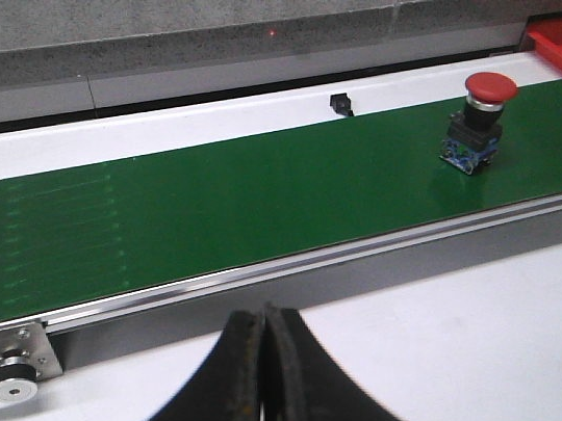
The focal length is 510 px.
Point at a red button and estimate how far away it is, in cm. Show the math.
Position in the image: (490, 87)
Edges: (466, 87), (516, 87)
Size in the image = 516 - 466 = 50 px
True size ~ 3.6 cm
Distance from the camera = focal length * true size / size in the image = 510 * 3.6 / 50 = 36.7 cm
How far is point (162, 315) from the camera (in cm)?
41.3
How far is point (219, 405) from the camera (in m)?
0.076
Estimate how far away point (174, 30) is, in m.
0.559
